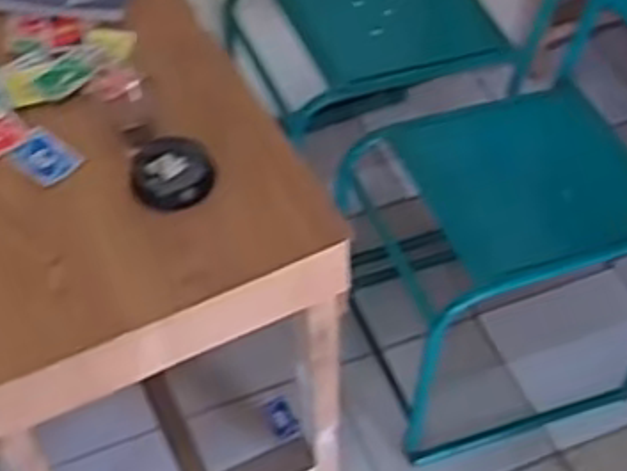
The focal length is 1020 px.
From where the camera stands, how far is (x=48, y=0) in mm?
1366

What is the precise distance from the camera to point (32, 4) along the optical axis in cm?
136.2

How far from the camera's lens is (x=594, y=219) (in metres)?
1.576

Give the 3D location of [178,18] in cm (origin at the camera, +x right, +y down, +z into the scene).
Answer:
(-18.1, -29.1, 136.0)

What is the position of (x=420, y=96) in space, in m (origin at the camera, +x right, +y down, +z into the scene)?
(0.231, -0.301, 2.204)

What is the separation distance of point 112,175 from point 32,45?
258 millimetres

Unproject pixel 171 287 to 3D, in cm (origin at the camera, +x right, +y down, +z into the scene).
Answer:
(-15.5, 5.6, 111.1)

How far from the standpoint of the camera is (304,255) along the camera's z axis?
1.120m

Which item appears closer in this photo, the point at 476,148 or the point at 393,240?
the point at 393,240

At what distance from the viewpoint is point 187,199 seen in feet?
3.838

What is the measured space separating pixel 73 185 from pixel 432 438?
79.5 cm

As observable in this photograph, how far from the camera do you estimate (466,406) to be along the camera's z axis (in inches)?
67.84

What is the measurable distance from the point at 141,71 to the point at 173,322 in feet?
1.201

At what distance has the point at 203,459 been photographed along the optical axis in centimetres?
164.0

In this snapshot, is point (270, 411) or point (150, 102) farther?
point (270, 411)

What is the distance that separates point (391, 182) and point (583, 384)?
543 millimetres

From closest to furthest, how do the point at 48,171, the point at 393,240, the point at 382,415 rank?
the point at 48,171, the point at 393,240, the point at 382,415

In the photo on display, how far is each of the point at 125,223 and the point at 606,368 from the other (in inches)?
39.80

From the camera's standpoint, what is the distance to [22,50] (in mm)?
1322

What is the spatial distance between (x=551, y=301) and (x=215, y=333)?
0.934 m

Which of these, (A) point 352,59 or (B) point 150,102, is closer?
(B) point 150,102

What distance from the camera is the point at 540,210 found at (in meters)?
1.657

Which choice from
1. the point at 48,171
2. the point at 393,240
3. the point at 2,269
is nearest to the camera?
the point at 2,269
